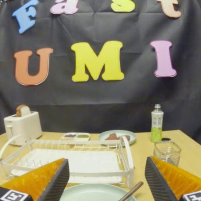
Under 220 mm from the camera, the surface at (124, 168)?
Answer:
No.
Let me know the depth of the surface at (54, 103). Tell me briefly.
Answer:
I'd estimate 982 mm.
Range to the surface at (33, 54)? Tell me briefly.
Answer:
Somewhere near 952 mm.
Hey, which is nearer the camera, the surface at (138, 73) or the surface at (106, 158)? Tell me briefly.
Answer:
That's the surface at (106, 158).
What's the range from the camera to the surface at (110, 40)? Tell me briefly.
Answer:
I'd estimate 953 mm.
